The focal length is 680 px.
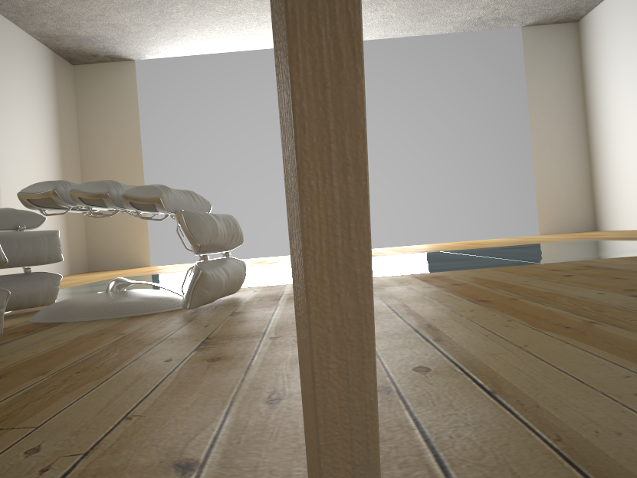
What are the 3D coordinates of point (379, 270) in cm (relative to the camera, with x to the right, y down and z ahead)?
(30, 16, 344)

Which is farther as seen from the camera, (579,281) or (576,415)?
(579,281)

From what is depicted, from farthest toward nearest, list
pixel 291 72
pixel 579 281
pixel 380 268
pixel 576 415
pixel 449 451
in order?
pixel 380 268 → pixel 579 281 → pixel 576 415 → pixel 449 451 → pixel 291 72

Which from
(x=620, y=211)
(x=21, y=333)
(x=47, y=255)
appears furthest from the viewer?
(x=620, y=211)

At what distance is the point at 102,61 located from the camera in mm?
7882

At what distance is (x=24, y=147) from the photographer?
21.0 feet

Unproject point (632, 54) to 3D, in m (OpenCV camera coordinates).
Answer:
(3.09, -1.83, 6.74)

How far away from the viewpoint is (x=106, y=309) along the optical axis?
2034mm

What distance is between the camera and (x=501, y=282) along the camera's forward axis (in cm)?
219

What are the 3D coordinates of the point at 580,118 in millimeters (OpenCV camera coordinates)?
(3053, -1408, 7968)

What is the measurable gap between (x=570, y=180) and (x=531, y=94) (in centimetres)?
110

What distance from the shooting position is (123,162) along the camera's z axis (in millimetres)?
7946

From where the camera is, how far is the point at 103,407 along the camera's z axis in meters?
0.86

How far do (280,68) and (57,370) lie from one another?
1.01 metres

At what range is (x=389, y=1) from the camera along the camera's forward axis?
6660 mm

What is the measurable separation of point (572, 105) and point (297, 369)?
7.78 meters

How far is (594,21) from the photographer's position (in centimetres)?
751

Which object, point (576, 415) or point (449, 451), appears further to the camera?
point (576, 415)

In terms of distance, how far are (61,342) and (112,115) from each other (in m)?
6.89

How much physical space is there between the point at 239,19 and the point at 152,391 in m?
6.40

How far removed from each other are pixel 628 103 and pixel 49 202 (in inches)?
251

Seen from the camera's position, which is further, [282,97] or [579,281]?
[579,281]

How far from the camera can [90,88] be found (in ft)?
26.0
